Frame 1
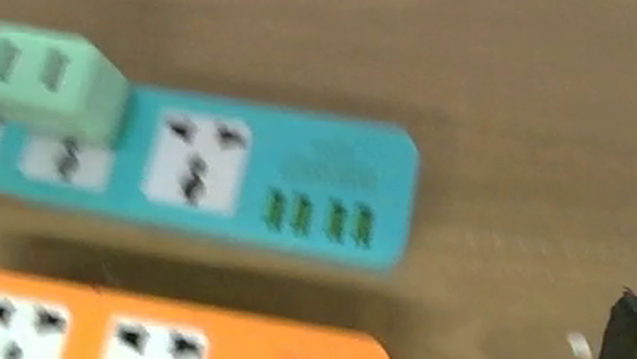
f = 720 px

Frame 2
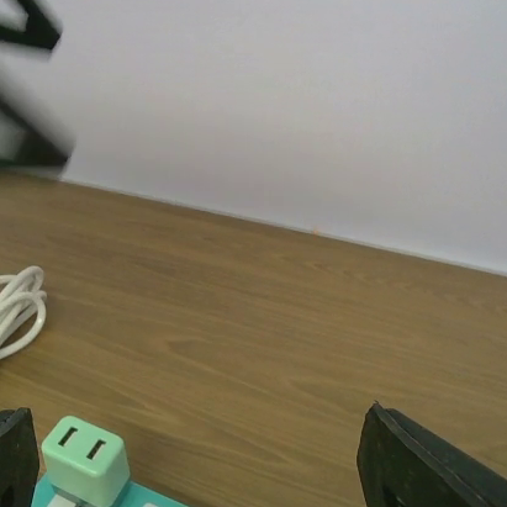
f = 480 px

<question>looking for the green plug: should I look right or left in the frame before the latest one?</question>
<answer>Left</answer>
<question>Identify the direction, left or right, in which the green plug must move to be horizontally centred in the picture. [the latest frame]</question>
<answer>Right</answer>
